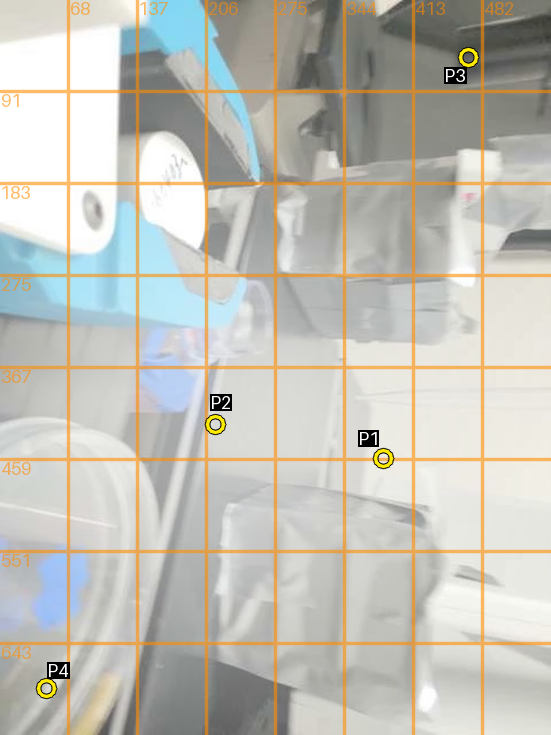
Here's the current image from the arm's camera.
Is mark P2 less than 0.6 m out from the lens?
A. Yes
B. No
A
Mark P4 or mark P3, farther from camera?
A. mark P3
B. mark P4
A
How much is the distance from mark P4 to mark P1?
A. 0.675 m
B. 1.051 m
B
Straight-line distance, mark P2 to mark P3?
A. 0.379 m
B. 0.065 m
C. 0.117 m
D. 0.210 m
A
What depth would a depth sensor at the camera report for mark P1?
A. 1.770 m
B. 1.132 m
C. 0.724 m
B
